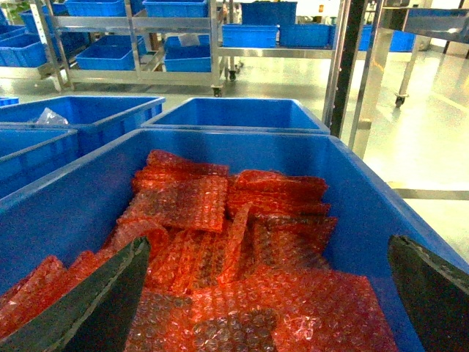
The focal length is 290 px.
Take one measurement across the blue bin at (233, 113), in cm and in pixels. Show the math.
Physical span ≈ 34.5 cm
Opposite edges: (164, 112), (315, 116)
Apparent span = √((315 - 164)² + (116 - 112)²) = 151 px
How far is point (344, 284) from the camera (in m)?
0.250
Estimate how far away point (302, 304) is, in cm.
22.5
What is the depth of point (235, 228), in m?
0.356
